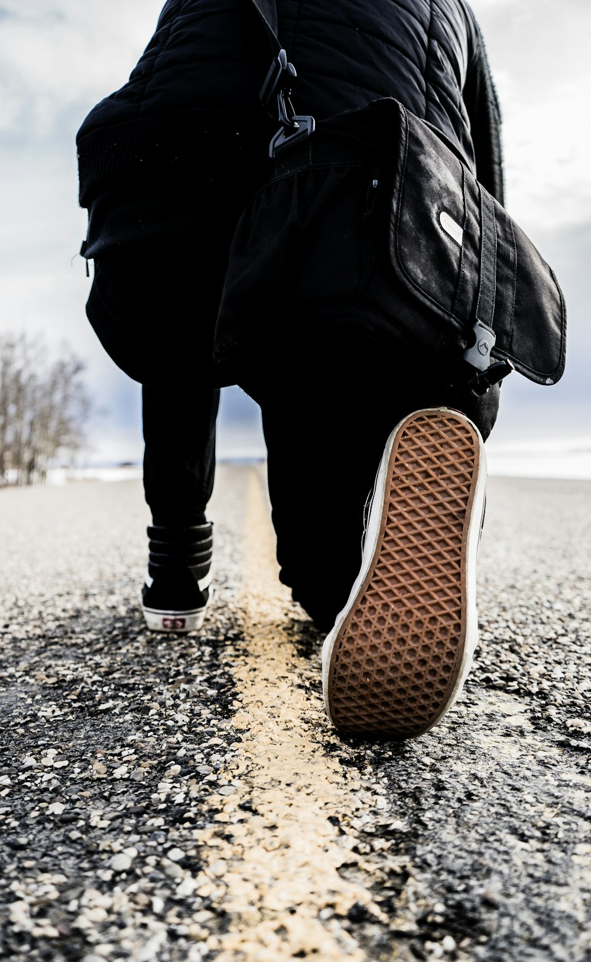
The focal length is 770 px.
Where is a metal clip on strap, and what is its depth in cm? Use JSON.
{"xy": [283, 105], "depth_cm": 75.9}
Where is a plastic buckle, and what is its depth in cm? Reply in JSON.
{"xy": [483, 360], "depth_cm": 74.5}
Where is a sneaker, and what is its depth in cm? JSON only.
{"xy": [411, 584], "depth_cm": 68.8}
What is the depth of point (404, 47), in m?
0.846
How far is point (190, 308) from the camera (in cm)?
90.1
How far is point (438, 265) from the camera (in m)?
0.726
